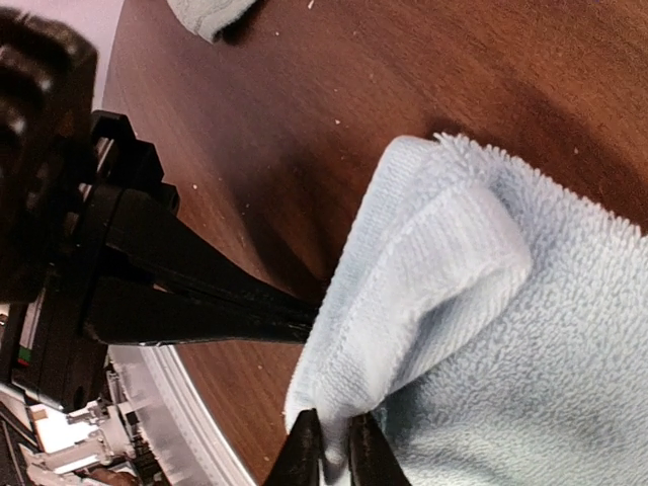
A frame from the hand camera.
- Gripper needs to face the towel seen at 482,321. What's the shift across and up/down? A rough figure will do. Answer in a sentence.
- Centering the claw on the towel seen at 482,321 means moving it 33 mm right and 41 mm up.
- For the next grasp on the cloth seen at 206,17, shift left or shift right? Answer in a sentence.
- Compared with the jaws, the cloth seen at 206,17 is off to the left.
- Distance the end effector must still advance to draw level with the cloth seen at 206,17? A rough figure will do. Answer in a sentence.
- Measured along the approach axis, the fingertips are short of the cloth seen at 206,17 by 113 mm.
